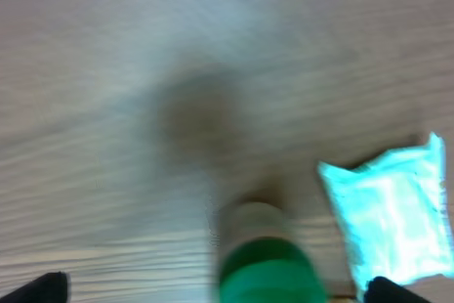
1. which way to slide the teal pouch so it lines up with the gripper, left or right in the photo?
Left.
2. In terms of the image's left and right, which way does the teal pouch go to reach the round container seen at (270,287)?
Left.
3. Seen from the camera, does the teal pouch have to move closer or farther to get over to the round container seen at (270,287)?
Closer.
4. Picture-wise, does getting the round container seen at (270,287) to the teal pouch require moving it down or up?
Up.
